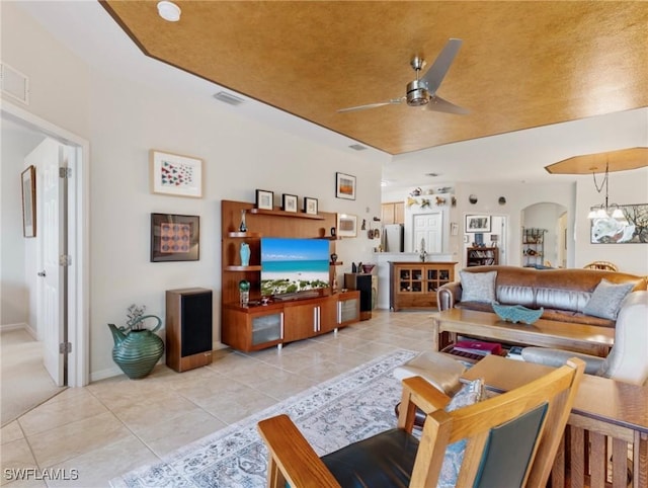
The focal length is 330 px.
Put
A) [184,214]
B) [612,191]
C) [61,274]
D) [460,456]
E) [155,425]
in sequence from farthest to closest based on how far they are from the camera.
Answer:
[612,191], [184,214], [61,274], [155,425], [460,456]

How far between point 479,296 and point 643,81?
9.11 feet

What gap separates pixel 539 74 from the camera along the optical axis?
2986mm

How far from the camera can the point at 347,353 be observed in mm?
3787

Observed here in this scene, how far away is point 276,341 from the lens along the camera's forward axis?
12.8 ft

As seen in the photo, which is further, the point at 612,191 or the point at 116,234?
the point at 612,191

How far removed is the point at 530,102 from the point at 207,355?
4306 millimetres

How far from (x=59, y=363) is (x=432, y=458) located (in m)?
3.36

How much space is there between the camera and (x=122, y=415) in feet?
7.79

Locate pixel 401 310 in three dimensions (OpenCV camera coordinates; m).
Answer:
(1.46, 1.25, 6.32)

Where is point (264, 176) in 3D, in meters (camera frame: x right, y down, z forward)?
(-0.78, -0.89, 4.39)

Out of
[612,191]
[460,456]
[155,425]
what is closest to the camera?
[460,456]

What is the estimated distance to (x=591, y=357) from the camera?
2182 millimetres

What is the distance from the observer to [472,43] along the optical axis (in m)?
2.53

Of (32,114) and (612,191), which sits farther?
(612,191)

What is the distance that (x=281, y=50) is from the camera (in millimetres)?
2631

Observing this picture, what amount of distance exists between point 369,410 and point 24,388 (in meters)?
2.85

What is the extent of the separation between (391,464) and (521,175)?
796 cm

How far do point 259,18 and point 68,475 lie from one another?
9.68 feet

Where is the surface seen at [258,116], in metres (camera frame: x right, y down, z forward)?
(-0.80, -1.56, 4.11)

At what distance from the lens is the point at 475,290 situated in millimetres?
4582

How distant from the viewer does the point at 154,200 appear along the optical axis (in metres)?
3.37
